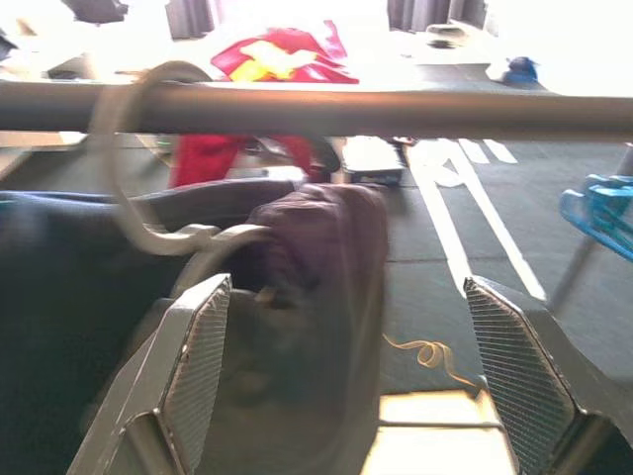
- the point at (212,242)–the point at (550,459) distance (mm): 108
- the point at (413,454) range from camera (mm): 845
- the point at (165,457) camera depth (mm): 70
